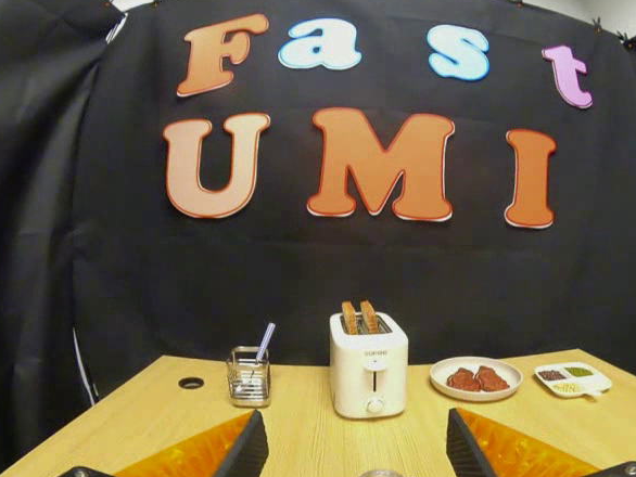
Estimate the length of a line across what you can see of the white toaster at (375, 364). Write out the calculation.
Actual span ≈ 11.3 cm
Opposite edges: (331, 366), (406, 363)
Span in the image = √((406 − 331)² + (366 − 363)²) = 75 px
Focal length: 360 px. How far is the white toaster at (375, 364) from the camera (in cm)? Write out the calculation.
Distance = focal length × actual span / span in the image = 360 × 11.3 / 75 = 54.2 cm
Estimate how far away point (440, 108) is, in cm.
80.6
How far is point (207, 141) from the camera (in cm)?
77.5
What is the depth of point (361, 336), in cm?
53.7
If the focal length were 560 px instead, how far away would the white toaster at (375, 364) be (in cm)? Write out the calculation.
Distance = focal length × actual span / span in the image = 560 × 11.3 / 75 = 84.4 cm
